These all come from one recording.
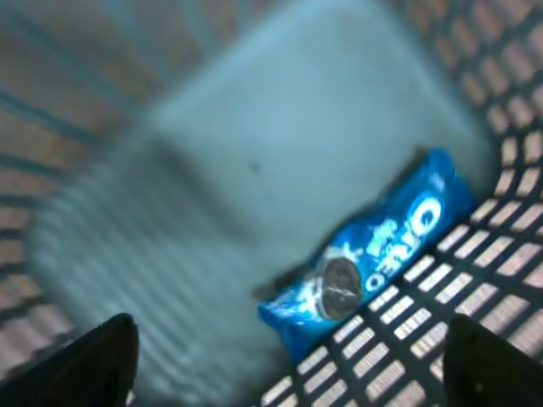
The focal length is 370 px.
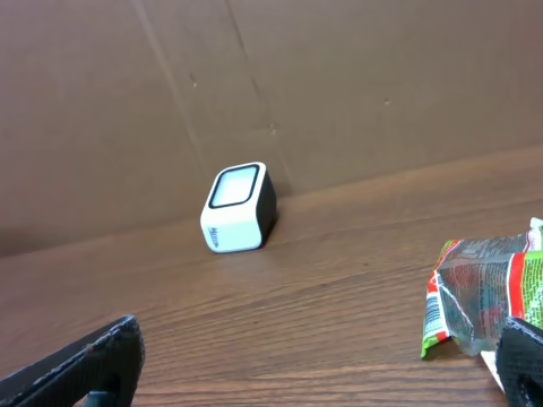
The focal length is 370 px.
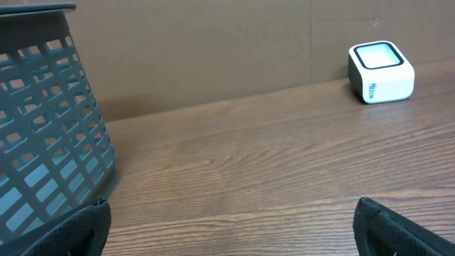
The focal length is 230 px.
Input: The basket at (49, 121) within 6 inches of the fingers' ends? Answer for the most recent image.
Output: Nope.
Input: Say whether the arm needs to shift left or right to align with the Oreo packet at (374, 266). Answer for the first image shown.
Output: Right.
